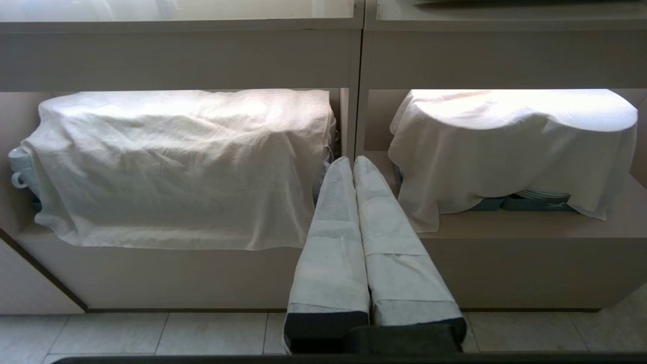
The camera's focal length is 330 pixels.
I need to know which of the surface at (68, 154) and the surface at (83, 88) is farther from the camera. Answer: surface at (68, 154)
What's the distance from my viewpoint to the surface at (575, 53), in inches? Round it. Answer: 19
Find the difference in distance from the camera, the surface at (583, 305) versus the surface at (506, 266). Measure in inches. Round it. Answer: 6
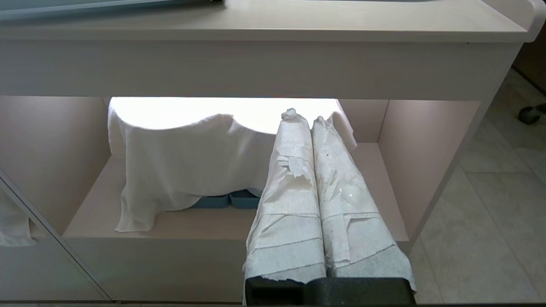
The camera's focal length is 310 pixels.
I need to know which of the surface at (382, 10) and the surface at (93, 220) is farther from the camera. Answer: surface at (93, 220)
What's the distance from my viewpoint to the surface at (499, 132), in inches? Round it. Answer: 62
Find the difference in distance from the camera, the surface at (525, 274) versus the surface at (399, 107). Measure in inches. Round it. Answer: 11
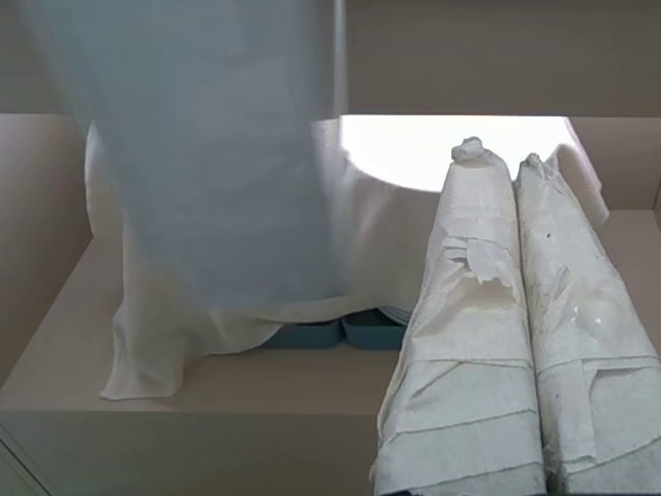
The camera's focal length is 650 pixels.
I need to know which of the surface at (380, 81) and the surface at (369, 333) is farther from the camera. Answer: surface at (369, 333)
What's the distance from my viewpoint to the surface at (171, 392), in inches? Round it. Answer: 31
